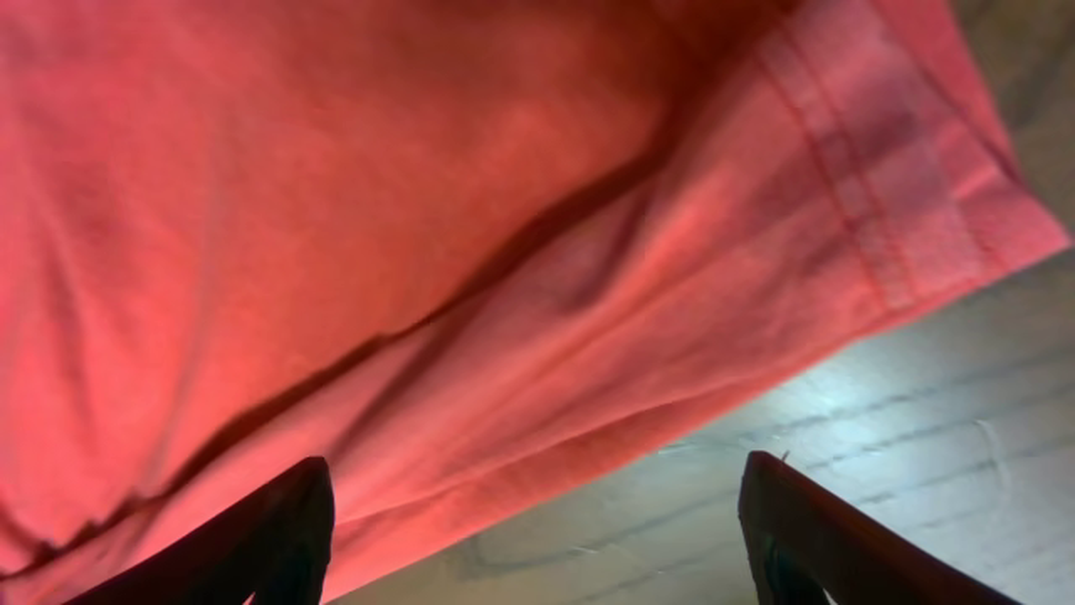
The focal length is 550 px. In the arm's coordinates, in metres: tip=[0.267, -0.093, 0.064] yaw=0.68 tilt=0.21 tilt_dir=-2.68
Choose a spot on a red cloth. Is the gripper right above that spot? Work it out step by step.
Red cloth: pixel (546, 212)
Spot straight below the gripper: (578, 350)
Offset right in the picture ≈ -0.012 m
Offset up in the picture ≈ 0.033 m
Picture right, in the arm's axes = (cos(yaw), sin(yaw)) = (cos(0.68), sin(0.68)) = (0.778, 0.629)
Picture up, in the arm's axes = (-sin(yaw), cos(yaw)) = (-0.629, 0.778)
Move = offset right × picture right + offset up × picture up = -0.012 × (0.778, 0.629) + 0.033 × (-0.629, 0.778) = (-0.030, 0.018) m
Goal = tip + move = (0.267, -0.093) + (-0.030, 0.018) = (0.237, -0.075) m
Distance to move = √((-0.030)² + 0.018²) = 0.035 m
Lined up (within 0.02 m)? 0.035 ≥ 0.02, so no
